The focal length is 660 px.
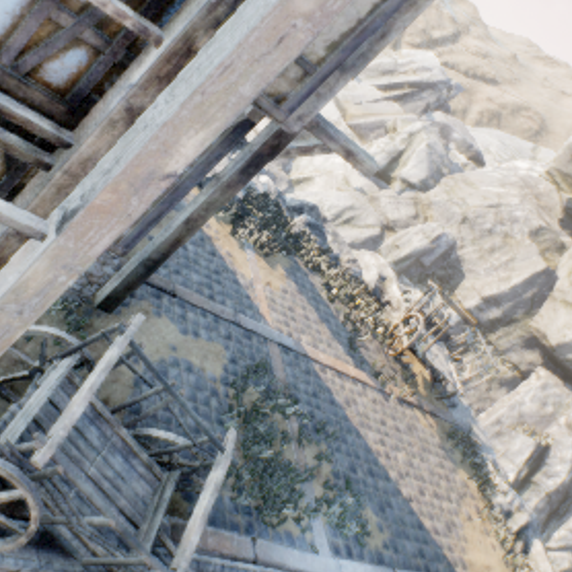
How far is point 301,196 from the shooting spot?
36.6 meters

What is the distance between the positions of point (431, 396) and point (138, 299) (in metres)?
8.55

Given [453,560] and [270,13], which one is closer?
[270,13]

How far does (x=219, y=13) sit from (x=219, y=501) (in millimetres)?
7051

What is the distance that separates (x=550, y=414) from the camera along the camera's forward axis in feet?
106

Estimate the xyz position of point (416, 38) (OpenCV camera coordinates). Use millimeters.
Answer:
(12118, -23208, 58685)

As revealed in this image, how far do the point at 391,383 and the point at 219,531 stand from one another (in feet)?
23.9

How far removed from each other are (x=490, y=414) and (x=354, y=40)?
95.0 feet

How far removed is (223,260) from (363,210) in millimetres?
25495

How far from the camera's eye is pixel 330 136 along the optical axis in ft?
25.9

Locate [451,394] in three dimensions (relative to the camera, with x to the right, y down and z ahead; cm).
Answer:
(372, 230, 1556)

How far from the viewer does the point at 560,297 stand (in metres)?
34.6

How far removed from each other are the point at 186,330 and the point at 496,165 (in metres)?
35.7

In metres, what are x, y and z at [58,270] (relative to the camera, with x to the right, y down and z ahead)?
(-1.22, -0.10, 3.52)

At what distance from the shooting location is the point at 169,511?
8249 millimetres

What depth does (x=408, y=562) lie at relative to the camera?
11327 mm

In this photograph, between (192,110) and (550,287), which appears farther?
(550,287)

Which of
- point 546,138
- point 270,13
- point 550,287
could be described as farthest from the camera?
point 546,138

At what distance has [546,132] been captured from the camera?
61.5m

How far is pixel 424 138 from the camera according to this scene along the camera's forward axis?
39.9 metres

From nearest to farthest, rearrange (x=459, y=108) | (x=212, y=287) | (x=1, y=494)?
(x=1, y=494) < (x=212, y=287) < (x=459, y=108)

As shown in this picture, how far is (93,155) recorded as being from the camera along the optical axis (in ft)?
12.2

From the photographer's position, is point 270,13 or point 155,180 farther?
point 155,180
